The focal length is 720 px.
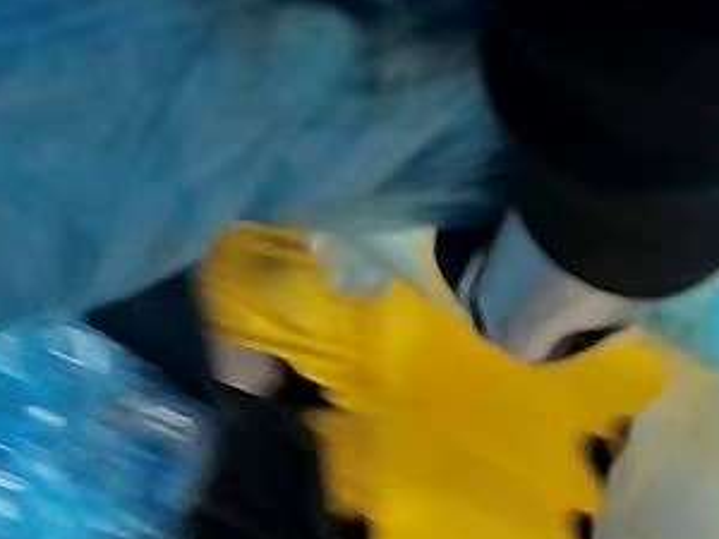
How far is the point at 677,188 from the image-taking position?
6.5 cm

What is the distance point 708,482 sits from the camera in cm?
15.3

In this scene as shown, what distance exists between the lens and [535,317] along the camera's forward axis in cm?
9.0

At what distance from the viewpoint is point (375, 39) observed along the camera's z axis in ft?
0.288

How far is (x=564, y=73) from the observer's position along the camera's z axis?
6.1cm

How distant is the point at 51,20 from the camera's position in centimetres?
8.5

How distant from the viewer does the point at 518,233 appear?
8.4 centimetres
